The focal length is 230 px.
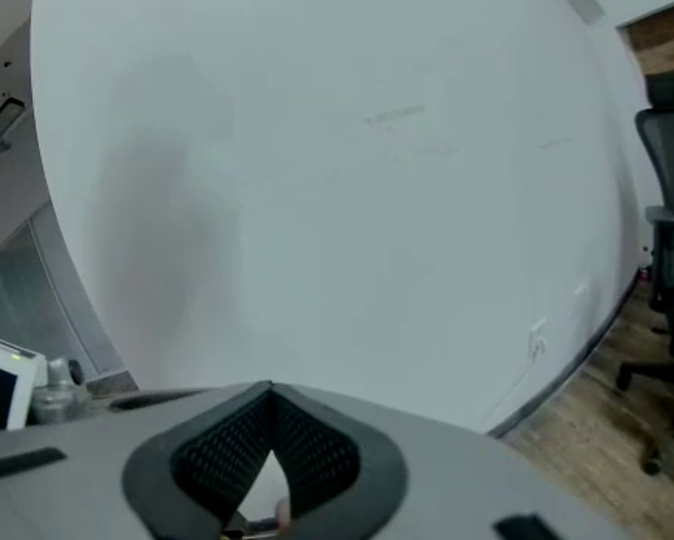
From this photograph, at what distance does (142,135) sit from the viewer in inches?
11.16

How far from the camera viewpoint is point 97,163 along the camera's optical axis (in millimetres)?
263

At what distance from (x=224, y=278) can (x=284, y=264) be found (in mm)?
107

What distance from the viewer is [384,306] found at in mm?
456

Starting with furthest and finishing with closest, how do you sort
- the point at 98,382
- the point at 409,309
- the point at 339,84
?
the point at 98,382, the point at 409,309, the point at 339,84

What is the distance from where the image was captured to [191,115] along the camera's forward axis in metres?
0.30

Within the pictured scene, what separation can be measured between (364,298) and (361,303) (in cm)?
1.0

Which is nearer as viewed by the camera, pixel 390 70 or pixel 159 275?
pixel 159 275

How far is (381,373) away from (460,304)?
0.23m

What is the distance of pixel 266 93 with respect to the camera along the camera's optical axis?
0.34 m

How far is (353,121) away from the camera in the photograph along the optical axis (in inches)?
15.08

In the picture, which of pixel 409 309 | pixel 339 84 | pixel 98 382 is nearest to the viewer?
pixel 339 84

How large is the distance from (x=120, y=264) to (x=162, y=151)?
220 millimetres

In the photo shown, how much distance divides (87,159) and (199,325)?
390 mm

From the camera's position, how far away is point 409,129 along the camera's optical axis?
1.356 ft

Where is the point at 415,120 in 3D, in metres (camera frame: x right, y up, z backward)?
(0.160, 0.281, -0.414)

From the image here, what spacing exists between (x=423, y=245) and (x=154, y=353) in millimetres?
562

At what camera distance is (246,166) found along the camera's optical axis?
346 millimetres

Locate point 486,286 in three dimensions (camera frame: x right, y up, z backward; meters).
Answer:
(0.346, -0.035, -0.524)

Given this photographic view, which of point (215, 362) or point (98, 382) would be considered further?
point (98, 382)

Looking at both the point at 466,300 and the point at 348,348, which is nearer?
the point at 348,348

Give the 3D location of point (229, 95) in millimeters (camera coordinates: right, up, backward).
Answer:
(-166, 302, -317)

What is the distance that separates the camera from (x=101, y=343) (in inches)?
72.46
